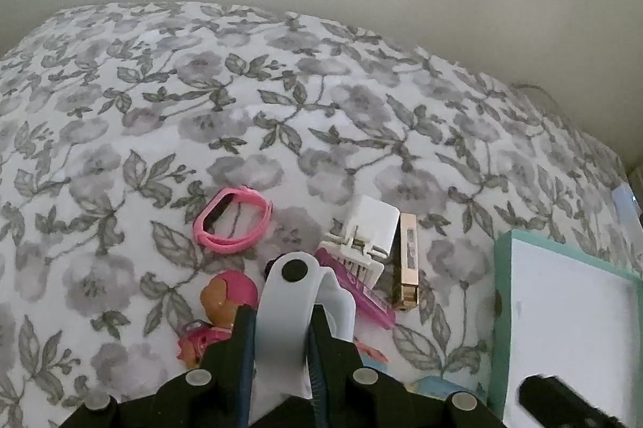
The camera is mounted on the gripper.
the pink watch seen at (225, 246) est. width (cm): 5.0
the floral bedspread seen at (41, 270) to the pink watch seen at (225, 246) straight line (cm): 17.7
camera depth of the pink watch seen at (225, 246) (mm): 246
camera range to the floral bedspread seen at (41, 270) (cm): 24.3
